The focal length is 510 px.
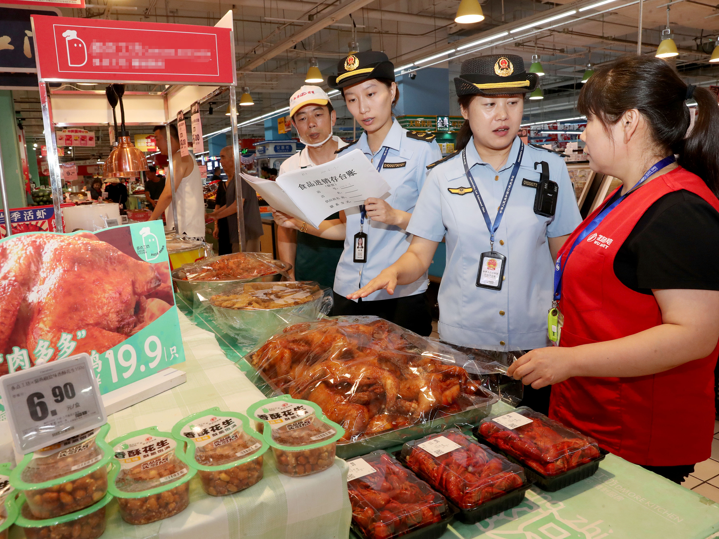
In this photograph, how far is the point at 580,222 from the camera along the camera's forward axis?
6.21 ft

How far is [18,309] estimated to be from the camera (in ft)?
3.45

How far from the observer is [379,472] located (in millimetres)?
1065

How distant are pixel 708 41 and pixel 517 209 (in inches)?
746

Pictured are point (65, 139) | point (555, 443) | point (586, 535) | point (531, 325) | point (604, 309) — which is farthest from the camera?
point (65, 139)

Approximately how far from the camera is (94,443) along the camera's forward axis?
0.83m

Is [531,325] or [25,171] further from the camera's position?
[25,171]

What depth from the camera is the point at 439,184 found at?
81.1 inches

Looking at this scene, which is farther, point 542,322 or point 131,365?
point 542,322

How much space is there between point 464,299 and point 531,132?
751 inches

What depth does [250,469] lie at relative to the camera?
34.1 inches

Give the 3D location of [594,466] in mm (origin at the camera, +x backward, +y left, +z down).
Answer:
(-1137, -523, 439)

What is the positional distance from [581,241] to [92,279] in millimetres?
1342

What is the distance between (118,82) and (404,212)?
1.51 meters

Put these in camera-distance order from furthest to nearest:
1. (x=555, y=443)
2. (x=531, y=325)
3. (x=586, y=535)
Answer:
(x=531, y=325) → (x=555, y=443) → (x=586, y=535)

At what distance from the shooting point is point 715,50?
10.6m

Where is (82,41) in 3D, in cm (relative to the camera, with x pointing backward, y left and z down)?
(-229, 127, -105)

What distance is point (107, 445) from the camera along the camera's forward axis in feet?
2.76

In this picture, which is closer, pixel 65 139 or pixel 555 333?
pixel 555 333

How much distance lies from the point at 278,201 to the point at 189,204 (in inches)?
122

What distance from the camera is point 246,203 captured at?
639cm

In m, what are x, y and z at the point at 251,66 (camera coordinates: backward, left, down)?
(-13.64, 2.92, -5.51)

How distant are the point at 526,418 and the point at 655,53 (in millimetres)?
14546
